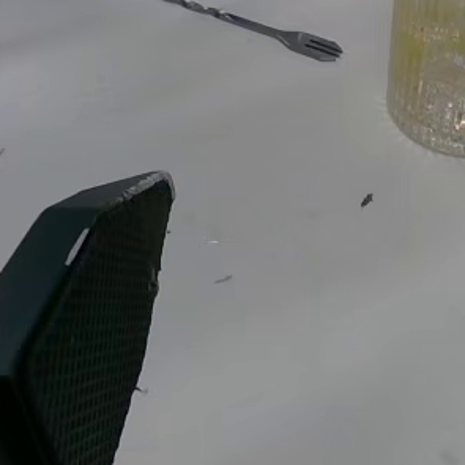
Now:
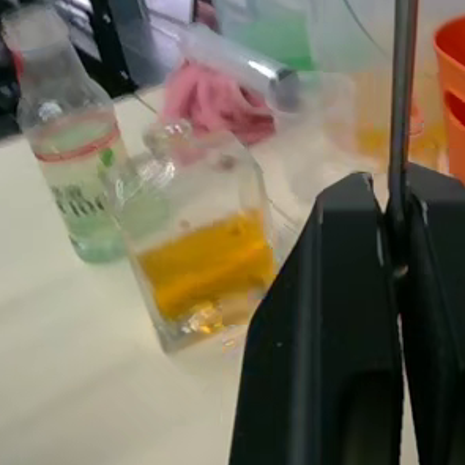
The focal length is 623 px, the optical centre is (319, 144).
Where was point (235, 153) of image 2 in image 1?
out of view
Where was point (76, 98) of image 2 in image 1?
out of view
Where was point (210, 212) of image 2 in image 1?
out of view
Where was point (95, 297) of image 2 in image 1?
out of view
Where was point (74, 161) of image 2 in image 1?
out of view
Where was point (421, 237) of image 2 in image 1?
on the gripper
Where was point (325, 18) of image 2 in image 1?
out of view
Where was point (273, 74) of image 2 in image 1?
out of view
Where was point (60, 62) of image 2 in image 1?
out of view
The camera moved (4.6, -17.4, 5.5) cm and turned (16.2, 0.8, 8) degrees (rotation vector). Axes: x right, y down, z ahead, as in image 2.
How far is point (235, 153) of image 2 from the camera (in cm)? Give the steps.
In image 1: out of view, so can't triangulate
Estimated depth ≈ 38.5 cm
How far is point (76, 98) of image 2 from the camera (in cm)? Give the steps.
In image 1: out of view, so can't triangulate
Estimated depth ≈ 43.8 cm
